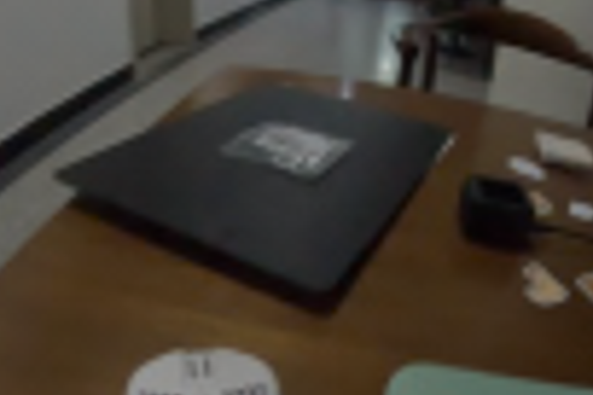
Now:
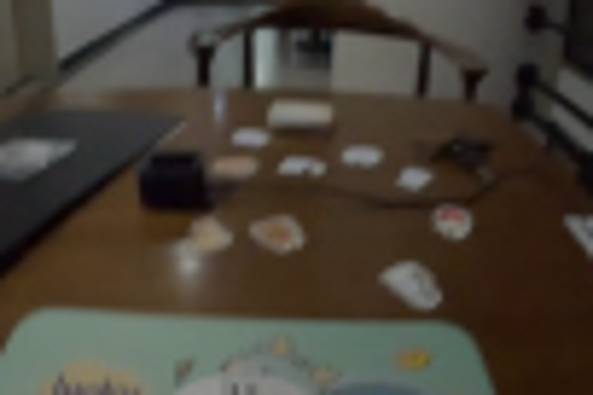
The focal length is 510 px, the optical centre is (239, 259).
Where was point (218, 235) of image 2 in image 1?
[553, 286]
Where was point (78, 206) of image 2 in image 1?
[388, 223]
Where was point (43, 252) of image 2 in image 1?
[374, 280]
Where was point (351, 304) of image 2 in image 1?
out of view
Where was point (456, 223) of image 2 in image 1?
out of view
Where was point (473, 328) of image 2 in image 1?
out of view
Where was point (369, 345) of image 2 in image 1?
out of view
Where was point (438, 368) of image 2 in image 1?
out of view
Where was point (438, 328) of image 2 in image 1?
out of view
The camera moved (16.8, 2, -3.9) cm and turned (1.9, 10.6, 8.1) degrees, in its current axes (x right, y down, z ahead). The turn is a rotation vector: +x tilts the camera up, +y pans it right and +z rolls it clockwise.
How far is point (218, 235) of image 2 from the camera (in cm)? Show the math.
Match in image 1: (553, 286)
Lens distortion: too large to triangulate
Estimated depth ≈ 36.6 cm
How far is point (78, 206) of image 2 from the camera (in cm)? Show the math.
Match in image 1: (388, 223)
Lens distortion: too large to triangulate
Estimated depth ≈ 40.4 cm
